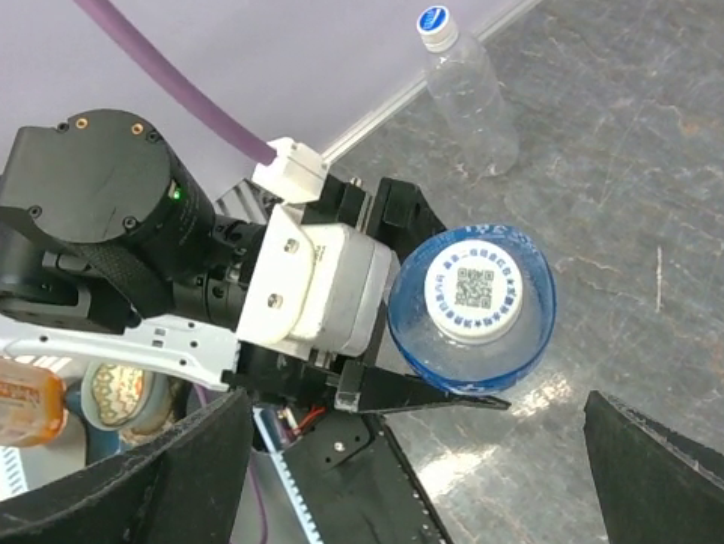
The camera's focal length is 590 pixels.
Q1. In the direction the gripper is pointing, how far off is the printed code?
(A) 34.2cm (B) 16.9cm (C) 8.3cm (D) 4.1cm
A1. (D) 4.1cm

Q2. Compute the lateral displacement of the printed code from the center of the fingertips. Answer in cm.
A2. 1.7cm to the right.

